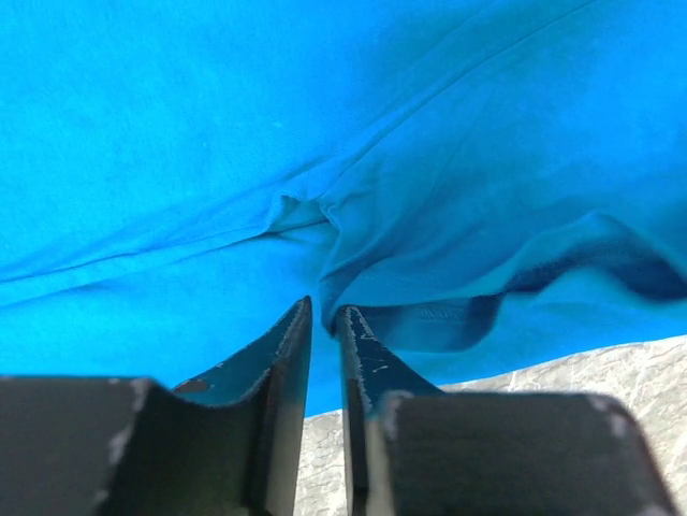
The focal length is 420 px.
**Question:** the spot at (661, 130) or the spot at (329, 46) nearer to camera
**Answer:** spot at (329, 46)

**Question:** what depth is the spot at (311, 461) at
Use millimetres. Leave out the unit.
**Answer:** 224

**Question:** Estimate the distance that separates the teal cloth at pixel (216, 129) and the spot at (329, 46). Use millimetres. Leave out the unit.
**Answer:** 49

**Question:** What's the camera's distance to the teal cloth at pixel (216, 129), in millimetres? Leave out the unit.
**Answer:** 152

**Question:** depth of the spot at (98, 309)
Use millimetres. Leave out the unit.
**Answer:** 174

**Question:** How far is the spot at (641, 231) located from the spot at (661, 130), in millimetres? Leave out the unit.
**Answer:** 41

